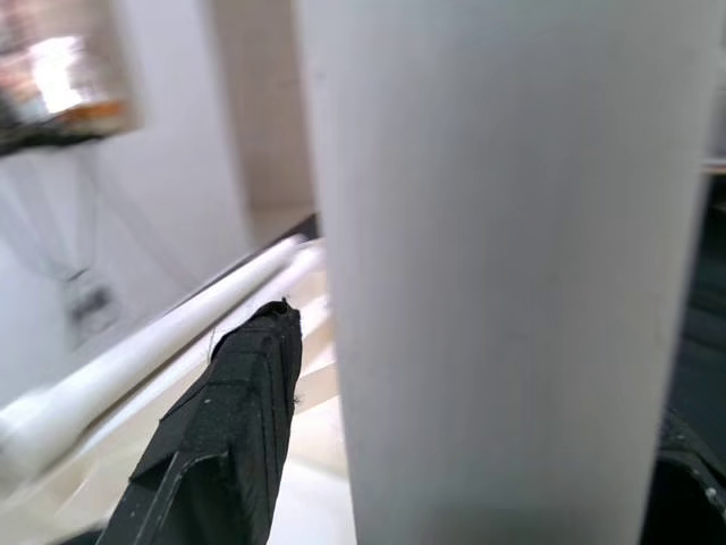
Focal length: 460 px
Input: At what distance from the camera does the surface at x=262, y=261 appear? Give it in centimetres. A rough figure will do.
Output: About 56 centimetres.
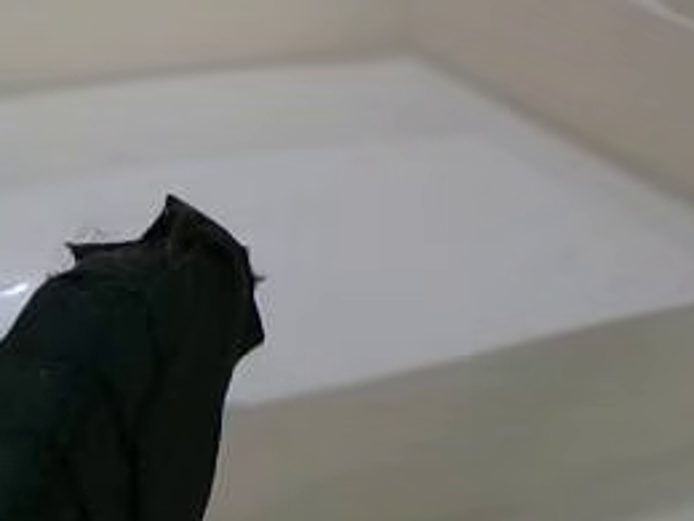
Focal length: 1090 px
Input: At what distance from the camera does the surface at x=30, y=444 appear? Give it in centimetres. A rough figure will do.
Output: About 7 centimetres.
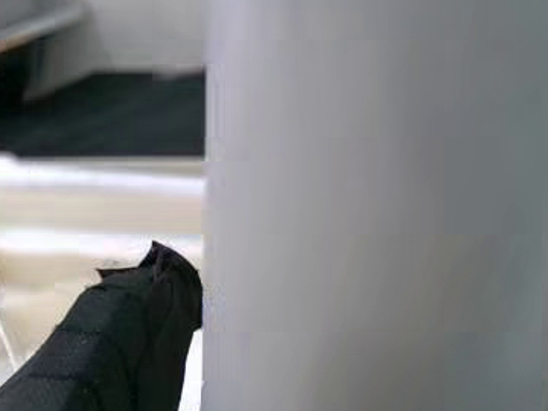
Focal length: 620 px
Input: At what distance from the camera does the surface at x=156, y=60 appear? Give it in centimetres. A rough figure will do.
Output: About 86 centimetres.
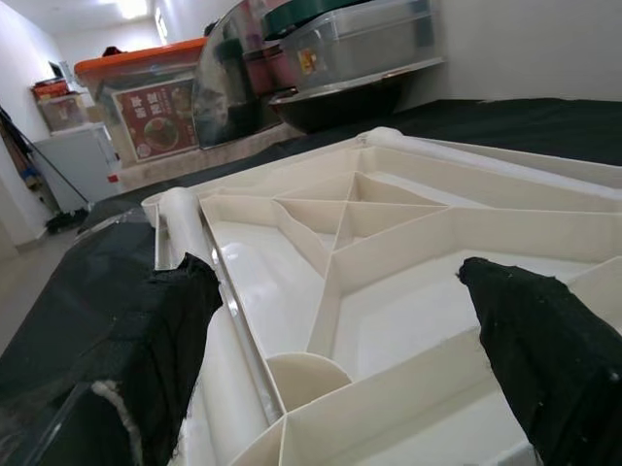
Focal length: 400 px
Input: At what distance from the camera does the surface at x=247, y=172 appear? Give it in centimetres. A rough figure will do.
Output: About 52 centimetres.
